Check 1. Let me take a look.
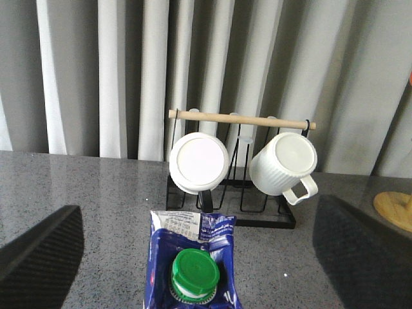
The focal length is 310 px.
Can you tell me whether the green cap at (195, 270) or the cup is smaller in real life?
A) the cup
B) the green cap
B

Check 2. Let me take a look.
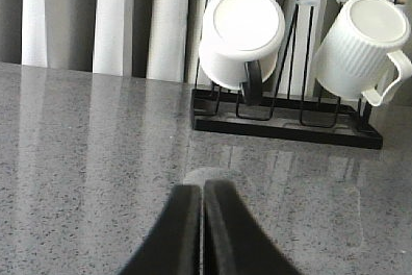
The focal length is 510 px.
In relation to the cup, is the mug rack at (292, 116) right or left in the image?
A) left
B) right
A

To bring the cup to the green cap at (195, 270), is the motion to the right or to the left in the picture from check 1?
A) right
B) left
B

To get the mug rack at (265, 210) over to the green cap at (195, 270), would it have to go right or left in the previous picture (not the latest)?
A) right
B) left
B

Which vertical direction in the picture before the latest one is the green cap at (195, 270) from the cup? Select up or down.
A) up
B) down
B

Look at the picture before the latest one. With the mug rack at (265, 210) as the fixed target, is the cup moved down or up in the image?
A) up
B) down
B

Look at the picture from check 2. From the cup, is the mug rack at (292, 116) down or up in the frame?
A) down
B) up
A

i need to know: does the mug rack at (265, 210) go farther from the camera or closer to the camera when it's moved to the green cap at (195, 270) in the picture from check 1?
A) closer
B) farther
A

